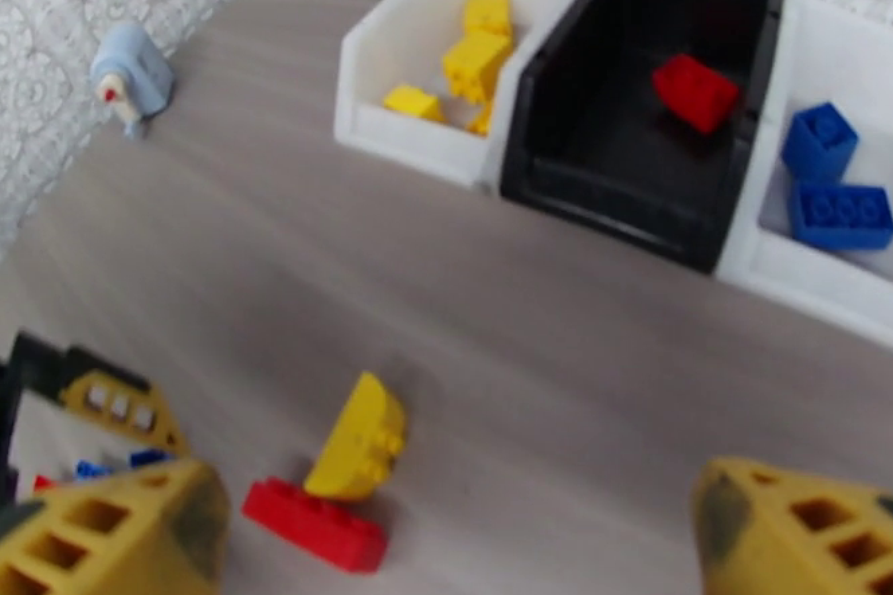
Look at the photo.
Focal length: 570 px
Which object has the smaller distance to the gripper's fingertips, the white container at (885, 79) or the blue brick at (818, 148)?
(A) the blue brick (B) the white container
Answer: A
If the robot picked up the blue brick at (818, 148), would it need to carry it left or right to reach the black container at (598, 156)?
(A) right (B) left
Answer: B
Relative to the white container at (885, 79), where is the yellow brick at (404, 100) along the camera's left/right, up/down and forward/back axes?
(A) left 30.5 cm, down 1.3 cm, forward 8.6 cm (B) right 30.5 cm, down 1.3 cm, forward 8.6 cm
Answer: A
